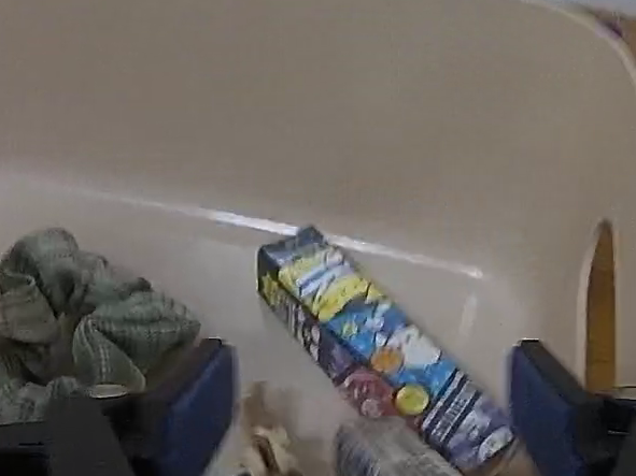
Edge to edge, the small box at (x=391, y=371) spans 3.3 cm.
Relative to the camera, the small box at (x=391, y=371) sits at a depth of 25.2 cm.
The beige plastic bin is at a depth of 30.3 cm.
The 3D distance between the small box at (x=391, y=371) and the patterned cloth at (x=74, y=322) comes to 10.5 cm.
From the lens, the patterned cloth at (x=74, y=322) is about 25.2 cm away.
